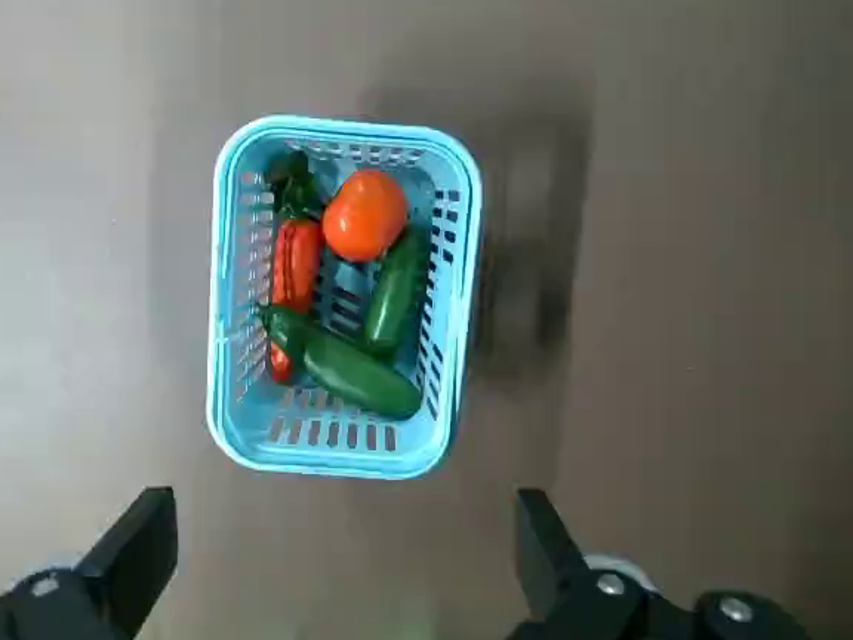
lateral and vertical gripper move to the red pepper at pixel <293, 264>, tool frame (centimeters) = 7.6 to the left, 3.6 up
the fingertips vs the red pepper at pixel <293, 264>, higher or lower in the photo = lower
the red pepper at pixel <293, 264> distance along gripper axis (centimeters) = 39.8
